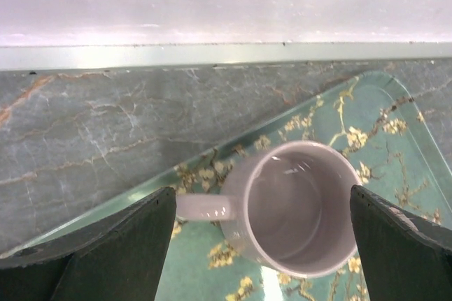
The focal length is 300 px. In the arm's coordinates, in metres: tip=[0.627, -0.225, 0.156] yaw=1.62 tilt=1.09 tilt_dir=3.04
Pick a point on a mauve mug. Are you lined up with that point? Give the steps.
Mauve mug: at (279, 208)
Going straight down, the gripper lands at: (242, 196)
Offset right in the picture ≈ 0.053 m
Offset up in the picture ≈ -0.008 m
Picture right, in the arm's axes = (cos(yaw), sin(yaw)) = (cos(1.62), sin(1.62)) = (-0.049, 0.999)
Picture up, in the arm's axes = (-sin(yaw), cos(yaw)) = (-0.999, -0.049)
Move = offset right × picture right + offset up × picture up = 0.053 × (-0.049, 0.999) + (-0.008) × (-0.999, -0.049) = (0.005, 0.053) m
New position = tip + move = (0.627, -0.225) + (0.005, 0.053) = (0.632, -0.172) m
Distance to move = √(0.005² + 0.053²) = 0.053 m
Lined up (within 0.02 m)? 0.053 ≥ 0.02, so no
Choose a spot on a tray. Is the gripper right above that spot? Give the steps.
Tray: at (362, 118)
Going straight down, the gripper lands at: (242, 196)
Offset right in the picture ≈ 0.148 m
Offset up in the picture ≈ 0.088 m
Picture right, in the arm's axes = (cos(yaw), sin(yaw)) = (cos(1.62), sin(1.62)) = (-0.049, 0.999)
Picture up, in the arm's axes = (-sin(yaw), cos(yaw)) = (-0.999, -0.049)
Move = offset right × picture right + offset up × picture up = 0.148 × (-0.049, 0.999) + 0.088 × (-0.999, -0.049) = (-0.095, 0.144) m
New position = tip + move = (0.627, -0.225) + (-0.095, 0.144) = (0.532, -0.081) m
Distance to move = √((-0.095)² + 0.144²) = 0.173 m
Lined up (within 0.02 m)? 0.173 ≥ 0.02, so no
